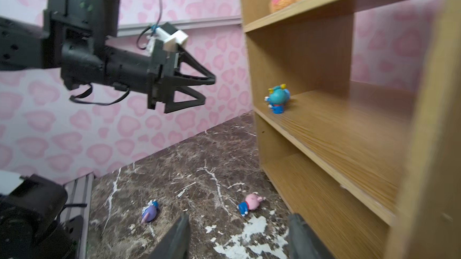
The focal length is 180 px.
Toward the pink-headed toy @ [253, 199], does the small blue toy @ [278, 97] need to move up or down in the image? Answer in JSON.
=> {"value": "down"}
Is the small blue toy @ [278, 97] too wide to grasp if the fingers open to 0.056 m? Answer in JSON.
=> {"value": false}
